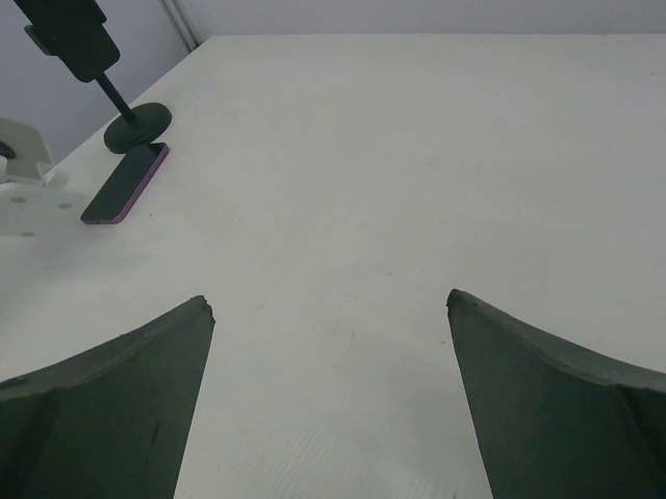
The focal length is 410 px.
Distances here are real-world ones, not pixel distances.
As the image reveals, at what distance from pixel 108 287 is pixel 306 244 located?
225 mm

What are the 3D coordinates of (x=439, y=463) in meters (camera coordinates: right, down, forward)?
(0.066, 0.131, 0.253)

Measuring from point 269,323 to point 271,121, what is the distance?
320 mm

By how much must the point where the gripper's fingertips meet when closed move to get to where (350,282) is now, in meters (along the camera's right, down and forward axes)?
(0.015, 0.006, 0.208)

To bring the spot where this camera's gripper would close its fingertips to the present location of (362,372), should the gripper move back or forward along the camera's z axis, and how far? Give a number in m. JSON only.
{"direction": "forward", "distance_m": 0.155}

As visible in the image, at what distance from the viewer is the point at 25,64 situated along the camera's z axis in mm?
639

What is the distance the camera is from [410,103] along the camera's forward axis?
19.62 inches

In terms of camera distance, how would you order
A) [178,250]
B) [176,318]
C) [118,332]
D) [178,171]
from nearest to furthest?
[176,318]
[118,332]
[178,250]
[178,171]

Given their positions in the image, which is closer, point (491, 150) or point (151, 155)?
point (491, 150)

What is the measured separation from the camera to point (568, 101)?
42.7 centimetres

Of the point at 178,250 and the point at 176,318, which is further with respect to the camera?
the point at 178,250

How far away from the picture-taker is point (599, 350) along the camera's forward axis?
26.9 centimetres

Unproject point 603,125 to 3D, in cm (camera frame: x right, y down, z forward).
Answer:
(26.3, -12.7, 39.3)

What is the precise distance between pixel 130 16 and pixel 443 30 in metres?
0.57

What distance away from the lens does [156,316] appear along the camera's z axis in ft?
1.29

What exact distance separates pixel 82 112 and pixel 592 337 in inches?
32.85

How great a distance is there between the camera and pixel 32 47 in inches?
25.21

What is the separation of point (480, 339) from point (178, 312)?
90mm

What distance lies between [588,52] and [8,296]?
740 mm

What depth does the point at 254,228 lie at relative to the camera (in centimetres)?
43.3

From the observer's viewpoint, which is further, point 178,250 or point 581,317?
point 178,250

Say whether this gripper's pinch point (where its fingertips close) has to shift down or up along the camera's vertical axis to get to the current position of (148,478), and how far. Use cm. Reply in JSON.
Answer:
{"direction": "down", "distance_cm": 3.7}

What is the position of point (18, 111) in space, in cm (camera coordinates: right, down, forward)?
(-50.9, -23.1, 64.8)

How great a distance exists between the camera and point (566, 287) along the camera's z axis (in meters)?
0.30

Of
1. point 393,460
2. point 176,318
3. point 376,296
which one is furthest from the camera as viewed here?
point 376,296

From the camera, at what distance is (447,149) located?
0.43 metres

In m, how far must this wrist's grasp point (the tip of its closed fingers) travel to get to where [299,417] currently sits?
0.18
